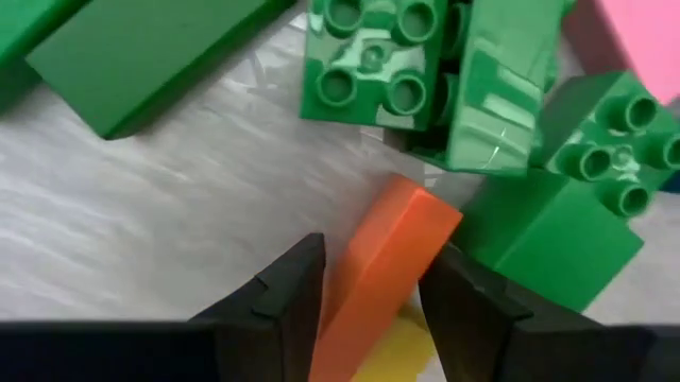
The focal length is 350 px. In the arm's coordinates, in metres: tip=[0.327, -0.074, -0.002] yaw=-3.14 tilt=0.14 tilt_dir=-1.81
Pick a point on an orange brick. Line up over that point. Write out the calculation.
Orange brick: at (388, 260)
Where the gripper would land: (373, 250)
Error right in the image ≈ 0.001 m
Error up in the image ≈ 0.006 m (measured parallel to the ground, though from here the point appears below the landing spot)
Image right, in the arm's axes = (cos(yaw), sin(yaw)) = (cos(-3.14), sin(-3.14)) = (-1.000, -0.002)
Image up, in the arm's axes = (-sin(yaw), cos(yaw)) = (0.002, -1.000)
Move = error right × image right + error up × image up = 0.001 × (-1.000, -0.002) + 0.006 × (0.002, -1.000) = (-0.001, -0.006) m
New position = tip + move = (0.327, -0.074) + (-0.001, -0.006) = (0.326, -0.080) m
Length of the move = √((-0.001)² + (-0.006)²) = 0.006 m
Lined up to begin with (within 0.02 m)? 0.006 < 0.02, so yes
